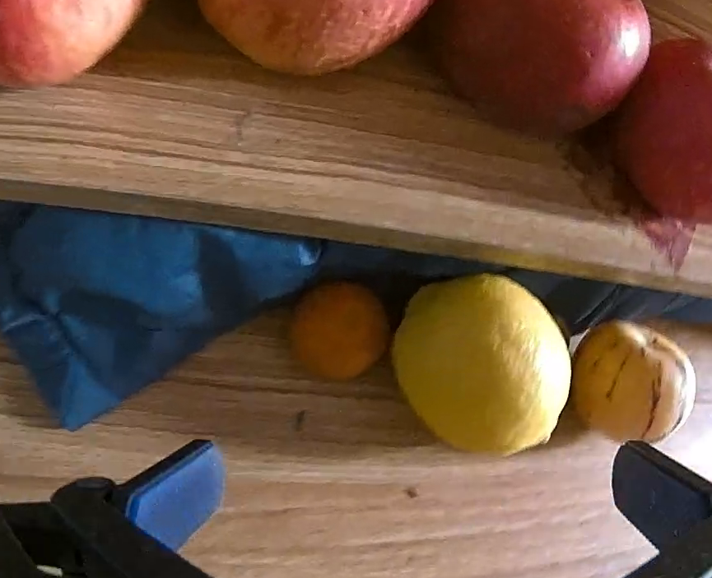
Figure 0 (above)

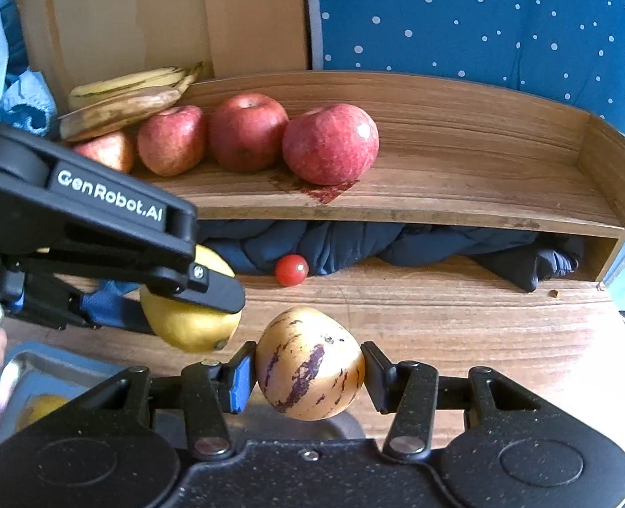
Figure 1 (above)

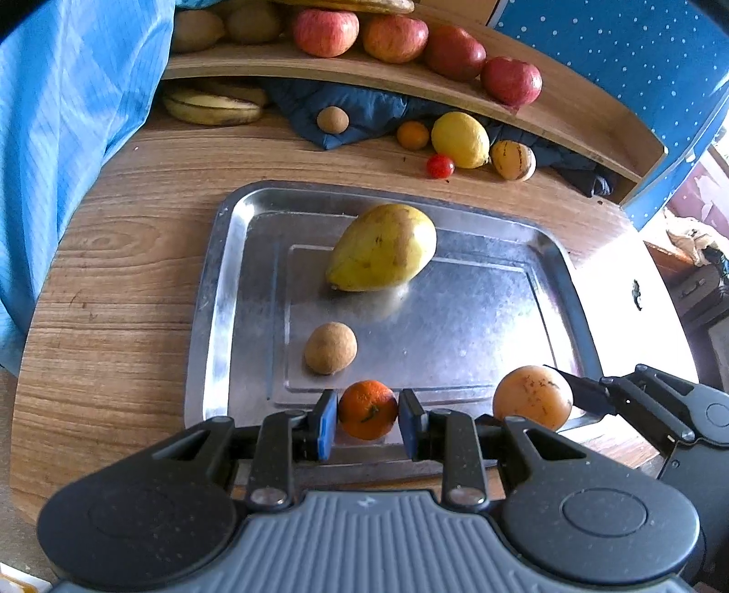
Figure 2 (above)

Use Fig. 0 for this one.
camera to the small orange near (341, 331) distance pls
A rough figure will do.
19 centimeters, roughly.
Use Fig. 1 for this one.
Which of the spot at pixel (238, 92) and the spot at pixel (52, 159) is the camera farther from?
Looks like the spot at pixel (238, 92).
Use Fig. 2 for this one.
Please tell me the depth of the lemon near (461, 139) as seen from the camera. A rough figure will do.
29 centimeters.
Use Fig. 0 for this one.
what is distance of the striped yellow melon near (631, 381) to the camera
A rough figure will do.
20 centimeters.
